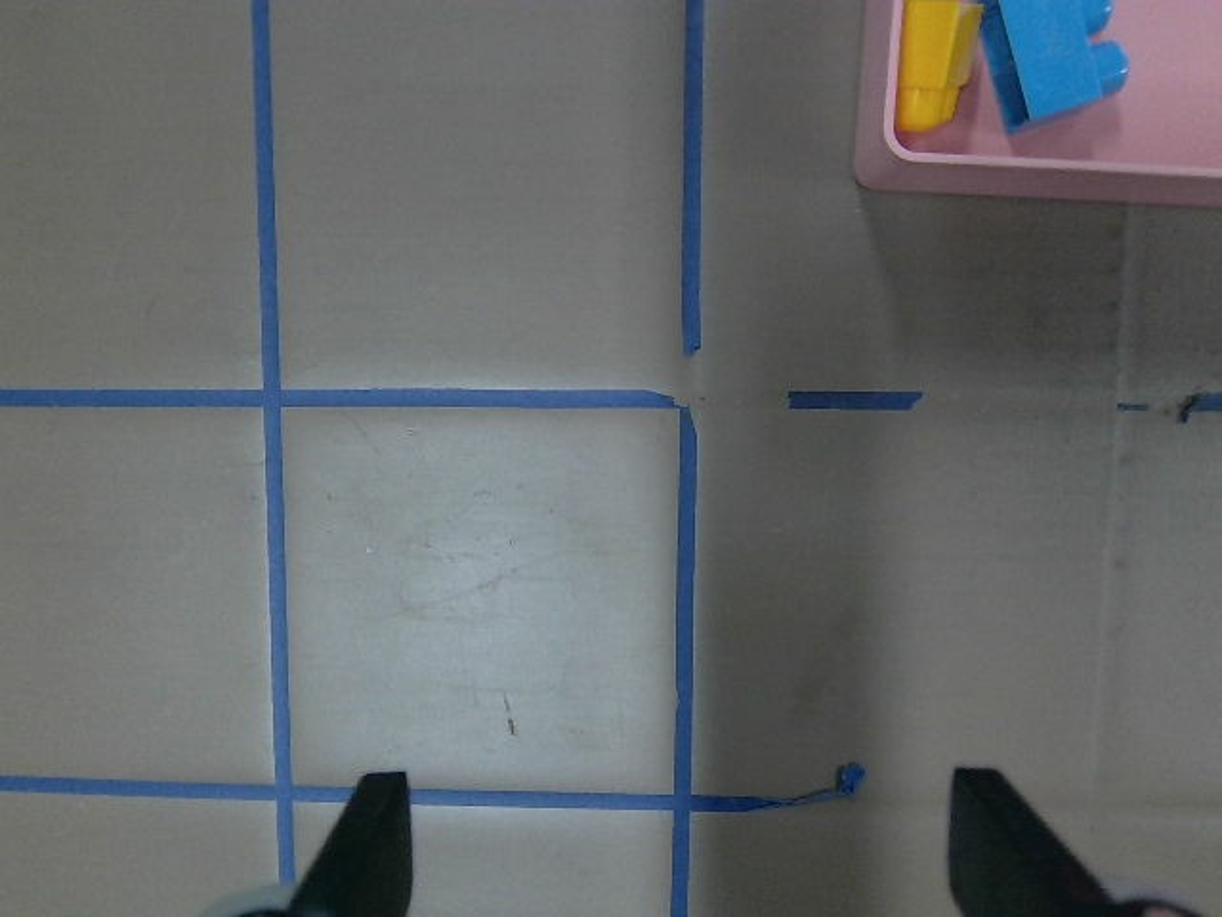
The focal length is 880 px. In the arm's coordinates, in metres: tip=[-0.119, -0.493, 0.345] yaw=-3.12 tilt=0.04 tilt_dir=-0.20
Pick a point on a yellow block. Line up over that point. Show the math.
Yellow block: at (930, 67)
Spot straight below the gripper: (664, 501)
Offset right in the image ≈ 0.129 m
Offset up in the image ≈ 0.217 m
Image right, in the arm's axes = (cos(yaw), sin(yaw)) = (cos(-3.12), sin(-3.12)) = (-1.000, -0.022)
Image up, in the arm's axes = (-sin(yaw), cos(yaw)) = (0.022, -1.000)
Move = offset right × image right + offset up × image up = 0.129 × (-1.000, -0.022) + 0.217 × (0.022, -1.000) = (-0.124, -0.220) m
Target = tip + move = (-0.119, -0.493) + (-0.124, -0.220) = (-0.243, -0.713) m
Distance to move = √((-0.124)² + (-0.220)²) = 0.253 m
Lined up already (within 0.02 m)? 0.253 ≥ 0.02, so no
